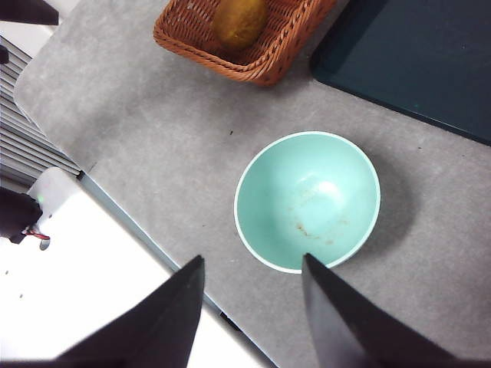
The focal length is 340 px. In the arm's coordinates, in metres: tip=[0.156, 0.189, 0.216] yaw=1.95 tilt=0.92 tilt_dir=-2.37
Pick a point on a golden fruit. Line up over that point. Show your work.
Golden fruit: pixel (239, 20)
Spot straight below the gripper: (357, 316)
Gap right in the picture ≈ -0.078 m
Gap up in the picture ≈ 0.304 m
Picture right, in the arm's axes = (cos(yaw), sin(yaw)) = (cos(1.95), sin(1.95)) = (-0.370, 0.929)
Picture up, in the arm's axes = (-sin(yaw), cos(yaw)) = (-0.929, -0.370)
Move = gap right × picture right + gap up × picture up = -0.078 × (-0.370, 0.929) + 0.304 × (-0.929, -0.370) = (-0.254, -0.185) m
Goal = tip + move = (0.156, 0.189) + (-0.254, -0.185) = (-0.098, 0.004) m
Distance to move = √((-0.254)² + (-0.185)²) = 0.314 m
Lined up before moving (within 0.02 m)? 0.314 ≥ 0.02, so no
